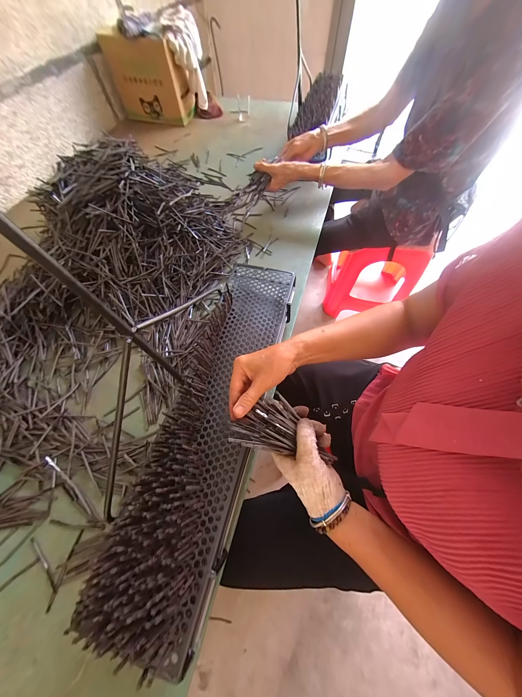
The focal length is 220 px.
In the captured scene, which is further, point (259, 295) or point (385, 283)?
point (385, 283)

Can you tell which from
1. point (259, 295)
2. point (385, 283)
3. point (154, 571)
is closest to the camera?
point (154, 571)

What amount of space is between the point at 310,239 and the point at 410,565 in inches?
28.25

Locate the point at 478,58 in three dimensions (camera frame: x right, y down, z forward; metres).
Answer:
(0.410, -0.547, 0.424)

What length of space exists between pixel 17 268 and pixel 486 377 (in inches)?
41.69

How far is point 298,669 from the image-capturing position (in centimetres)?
69.3

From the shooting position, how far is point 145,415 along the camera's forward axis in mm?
451

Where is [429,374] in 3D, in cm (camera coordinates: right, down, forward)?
(18.6, 2.8, 24.7)

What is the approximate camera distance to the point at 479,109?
464 millimetres

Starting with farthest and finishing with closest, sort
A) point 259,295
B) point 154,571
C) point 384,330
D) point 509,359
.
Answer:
point 259,295 > point 384,330 > point 154,571 > point 509,359

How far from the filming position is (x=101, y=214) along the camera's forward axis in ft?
1.687

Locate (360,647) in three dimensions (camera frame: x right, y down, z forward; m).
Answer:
(0.311, 0.934, 0.703)

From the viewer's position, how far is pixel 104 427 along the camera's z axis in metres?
0.439

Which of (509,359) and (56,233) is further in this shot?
(56,233)

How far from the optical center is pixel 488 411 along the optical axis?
0.197 m

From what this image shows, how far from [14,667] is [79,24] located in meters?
1.833

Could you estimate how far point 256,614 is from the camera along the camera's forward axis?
74.8 centimetres

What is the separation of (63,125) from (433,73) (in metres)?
1.304

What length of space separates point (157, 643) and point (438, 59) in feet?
3.823

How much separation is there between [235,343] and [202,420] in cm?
15.0

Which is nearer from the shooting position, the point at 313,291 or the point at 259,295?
the point at 259,295

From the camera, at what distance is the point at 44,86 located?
82.7 cm

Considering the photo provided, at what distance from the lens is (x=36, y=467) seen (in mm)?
406
